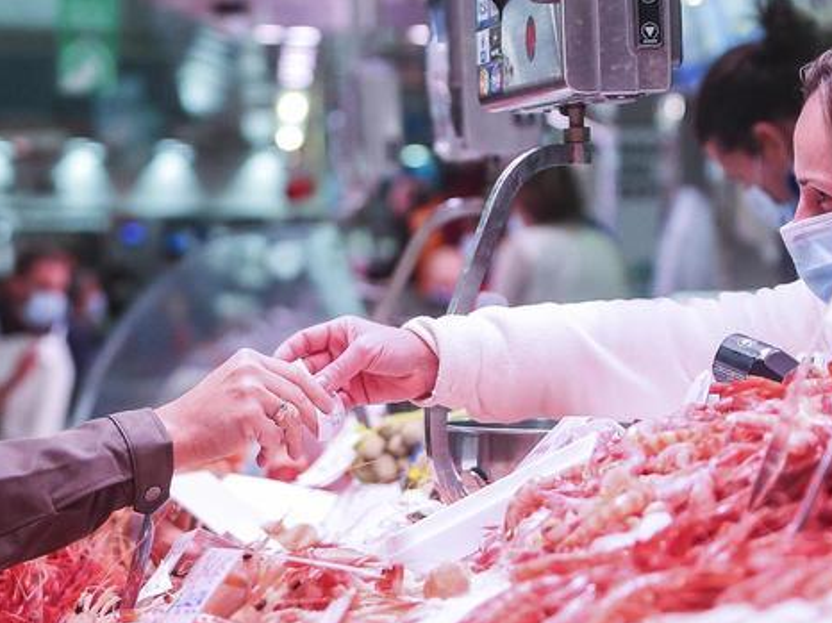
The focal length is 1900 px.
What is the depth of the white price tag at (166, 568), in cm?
243.4
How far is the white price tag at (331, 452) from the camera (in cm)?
356.8
